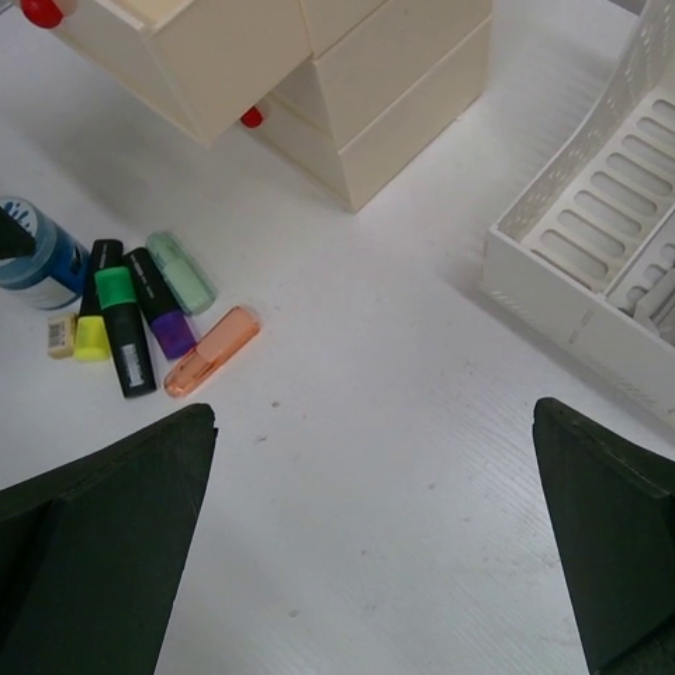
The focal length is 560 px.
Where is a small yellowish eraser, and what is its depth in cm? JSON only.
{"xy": [62, 329], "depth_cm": 43.4}
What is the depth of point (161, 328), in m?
0.425
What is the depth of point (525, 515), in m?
0.376
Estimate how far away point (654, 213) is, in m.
0.441
